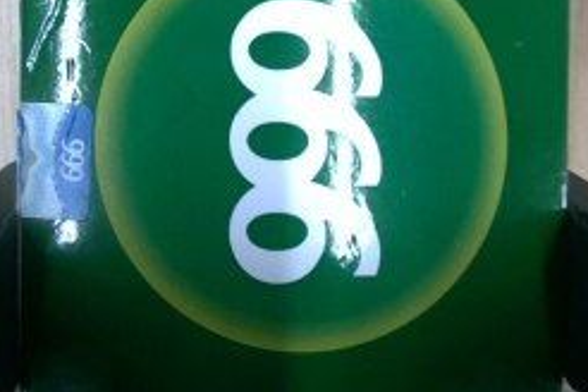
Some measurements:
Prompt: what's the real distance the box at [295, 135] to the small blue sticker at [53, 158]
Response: Approximately 34 mm.

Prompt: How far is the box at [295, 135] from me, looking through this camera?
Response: The box at [295, 135] sits about 73 mm away.

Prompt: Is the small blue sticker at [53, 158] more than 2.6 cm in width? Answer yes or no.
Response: No

